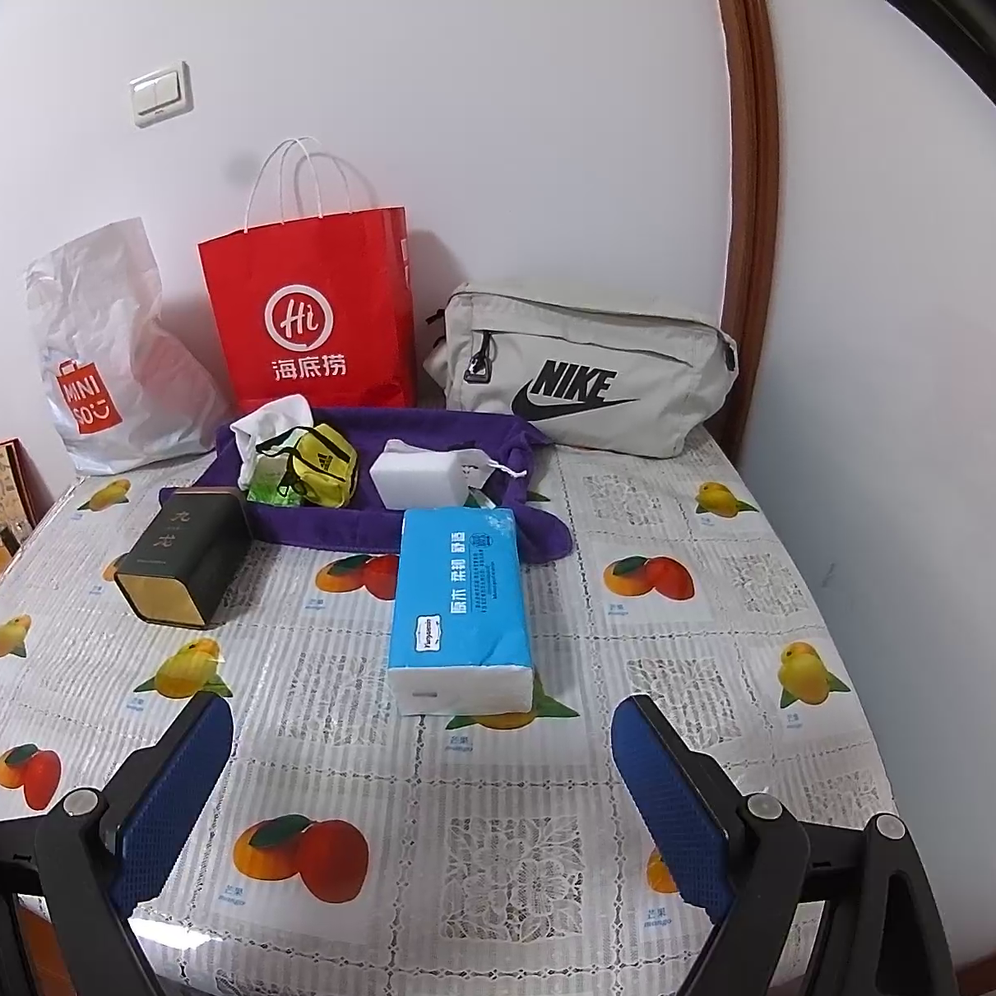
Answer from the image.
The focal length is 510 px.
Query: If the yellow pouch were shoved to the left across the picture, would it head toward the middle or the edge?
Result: the edge
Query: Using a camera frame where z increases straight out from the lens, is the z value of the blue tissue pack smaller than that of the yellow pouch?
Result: yes
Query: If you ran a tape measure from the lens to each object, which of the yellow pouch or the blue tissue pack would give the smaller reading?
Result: the blue tissue pack
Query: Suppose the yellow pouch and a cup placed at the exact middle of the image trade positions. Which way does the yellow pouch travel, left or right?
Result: right
